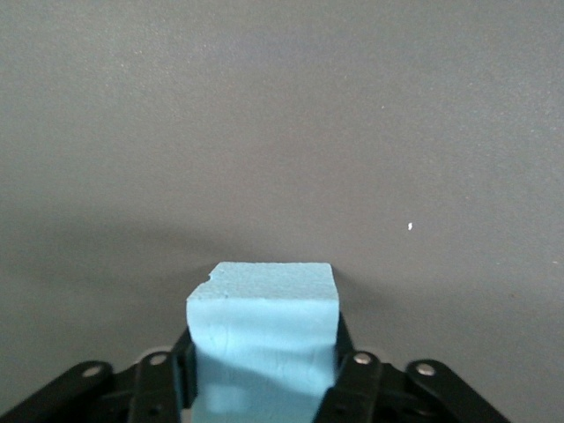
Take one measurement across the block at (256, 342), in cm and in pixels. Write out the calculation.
Physical size ≈ 5.3 cm
Edges: (194, 342), (335, 342)
Size in pixels = 335 - 194 = 141 px
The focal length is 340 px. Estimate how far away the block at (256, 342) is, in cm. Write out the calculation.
Depth = focal length * physical size / size in pixels = 340 * 5.3 / 141 = 12.8 cm
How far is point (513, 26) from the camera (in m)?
0.162
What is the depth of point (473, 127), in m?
0.168
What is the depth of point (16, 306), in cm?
19.3
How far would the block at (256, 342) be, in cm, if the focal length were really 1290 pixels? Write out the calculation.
Depth = focal length * physical size / size in pixels = 1290 * 5.3 / 141 = 48.5 cm
